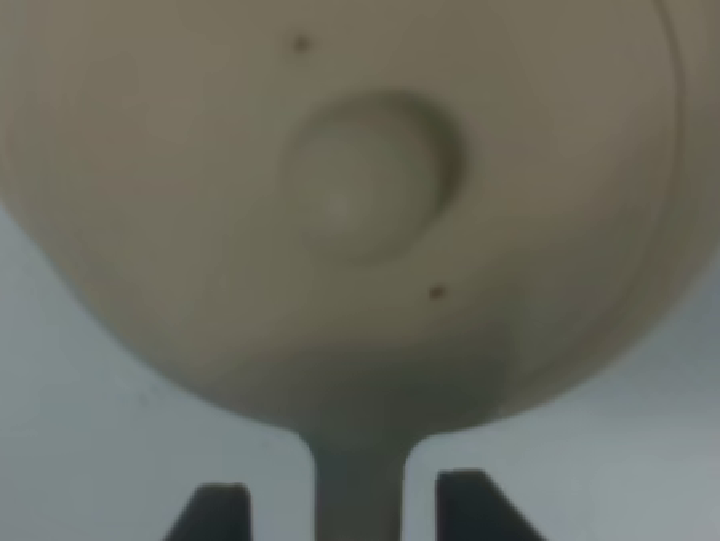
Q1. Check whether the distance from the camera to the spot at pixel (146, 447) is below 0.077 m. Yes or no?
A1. no

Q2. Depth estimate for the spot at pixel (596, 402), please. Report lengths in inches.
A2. 7.2 in

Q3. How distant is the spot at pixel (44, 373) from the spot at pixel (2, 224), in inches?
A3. 1.2 in

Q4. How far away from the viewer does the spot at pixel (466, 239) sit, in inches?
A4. 6.4 in

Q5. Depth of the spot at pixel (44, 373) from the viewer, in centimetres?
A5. 17.8 cm

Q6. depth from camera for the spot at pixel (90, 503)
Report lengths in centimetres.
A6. 19.0 cm

